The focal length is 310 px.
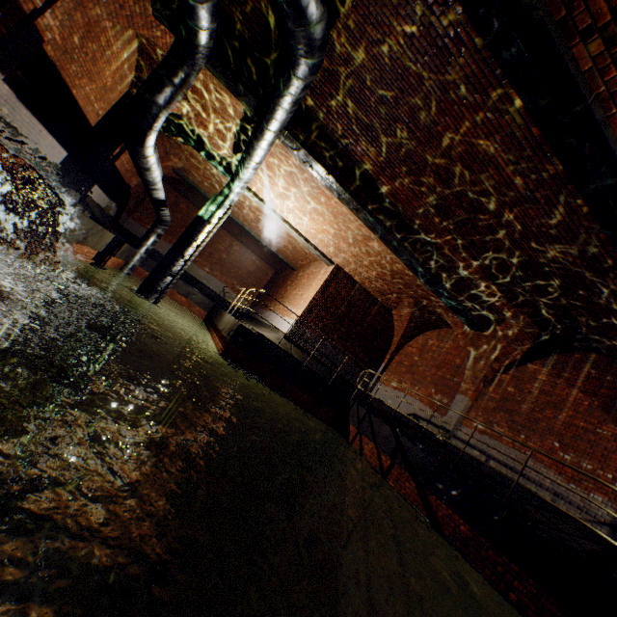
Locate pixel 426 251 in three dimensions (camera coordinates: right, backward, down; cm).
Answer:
(327, -855, -159)

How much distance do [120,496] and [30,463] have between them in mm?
2071

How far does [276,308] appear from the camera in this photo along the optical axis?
54.2ft

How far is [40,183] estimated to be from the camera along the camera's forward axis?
17.1ft

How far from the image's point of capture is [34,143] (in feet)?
25.7

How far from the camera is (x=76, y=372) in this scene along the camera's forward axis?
1009cm

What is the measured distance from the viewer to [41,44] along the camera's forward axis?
5.93 meters

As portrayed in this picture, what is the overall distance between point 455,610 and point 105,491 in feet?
25.5

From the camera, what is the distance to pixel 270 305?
1786 cm

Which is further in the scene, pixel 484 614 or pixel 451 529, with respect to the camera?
pixel 451 529

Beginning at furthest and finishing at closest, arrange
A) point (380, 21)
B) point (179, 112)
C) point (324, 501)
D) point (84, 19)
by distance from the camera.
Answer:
point (179, 112)
point (324, 501)
point (84, 19)
point (380, 21)

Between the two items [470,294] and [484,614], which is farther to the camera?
[470,294]

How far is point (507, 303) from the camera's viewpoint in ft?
28.5

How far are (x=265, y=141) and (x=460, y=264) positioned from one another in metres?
6.04

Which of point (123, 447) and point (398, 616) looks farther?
point (123, 447)

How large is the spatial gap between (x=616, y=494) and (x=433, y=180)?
25.2 ft

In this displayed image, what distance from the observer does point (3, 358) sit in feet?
27.4

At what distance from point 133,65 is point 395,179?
8.65 metres

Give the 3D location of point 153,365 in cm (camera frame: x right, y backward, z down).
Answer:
(-863, -1720, 320)

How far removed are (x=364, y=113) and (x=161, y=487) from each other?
1032 cm

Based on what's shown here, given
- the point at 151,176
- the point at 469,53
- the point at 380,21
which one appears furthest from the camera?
the point at 151,176

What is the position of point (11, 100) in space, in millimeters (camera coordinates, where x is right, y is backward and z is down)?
(-6225, -6457, -4348)

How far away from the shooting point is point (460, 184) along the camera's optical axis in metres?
6.20
